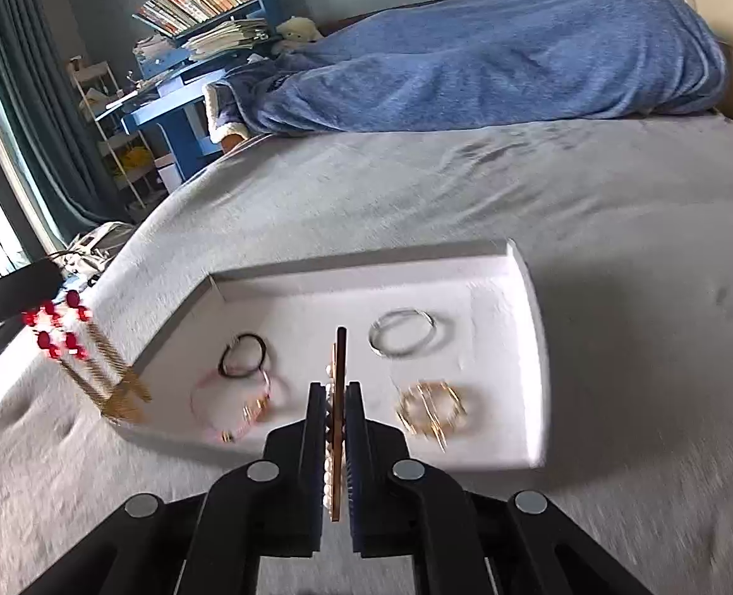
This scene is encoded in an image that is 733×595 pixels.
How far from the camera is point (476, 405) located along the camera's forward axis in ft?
0.722

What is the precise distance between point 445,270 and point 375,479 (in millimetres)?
252

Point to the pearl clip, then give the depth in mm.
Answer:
(336, 394), 118 mm

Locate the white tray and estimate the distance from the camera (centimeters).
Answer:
(522, 293), 25.0 centimeters

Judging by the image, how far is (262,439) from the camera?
235 mm

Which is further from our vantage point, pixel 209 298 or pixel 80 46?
pixel 80 46

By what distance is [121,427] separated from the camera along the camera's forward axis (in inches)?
8.85

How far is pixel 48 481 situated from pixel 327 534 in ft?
0.864

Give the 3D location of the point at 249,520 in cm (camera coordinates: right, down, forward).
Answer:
(-2.1, 4.2, 6.2)

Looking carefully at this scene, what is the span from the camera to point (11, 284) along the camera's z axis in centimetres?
11.2

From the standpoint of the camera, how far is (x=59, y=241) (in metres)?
1.520

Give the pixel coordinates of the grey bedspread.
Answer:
(684, 362)

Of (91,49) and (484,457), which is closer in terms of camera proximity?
(484,457)

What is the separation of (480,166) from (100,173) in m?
2.042

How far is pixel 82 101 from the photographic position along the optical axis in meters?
1.497

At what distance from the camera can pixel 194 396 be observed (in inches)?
11.07

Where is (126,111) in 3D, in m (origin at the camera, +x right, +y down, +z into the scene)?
(-1.072, -0.860, 1.373)

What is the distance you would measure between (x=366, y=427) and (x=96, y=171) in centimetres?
225.6

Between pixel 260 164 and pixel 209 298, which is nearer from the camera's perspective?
pixel 209 298

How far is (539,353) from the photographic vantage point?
0.649 ft
